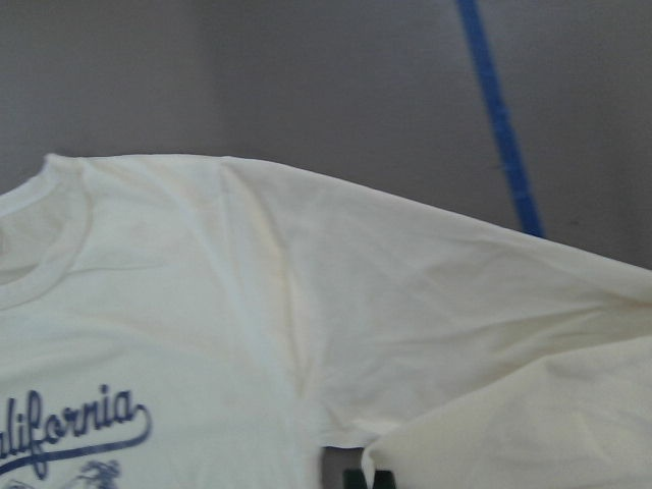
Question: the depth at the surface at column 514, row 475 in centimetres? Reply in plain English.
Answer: Around 24.9 centimetres.

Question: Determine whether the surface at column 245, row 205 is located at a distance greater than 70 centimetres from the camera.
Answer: No

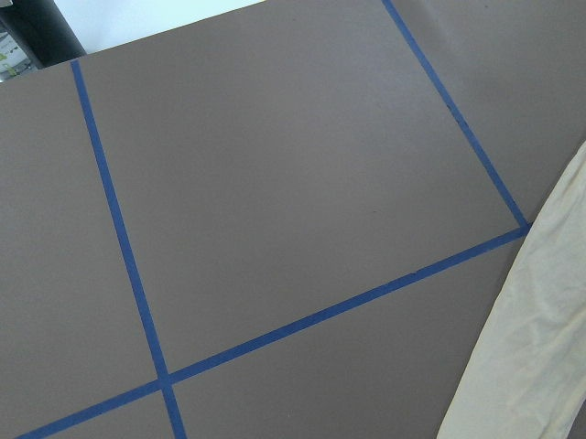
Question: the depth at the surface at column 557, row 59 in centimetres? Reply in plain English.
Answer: Around 52.9 centimetres.

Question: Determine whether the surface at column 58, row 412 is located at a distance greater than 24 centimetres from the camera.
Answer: Yes

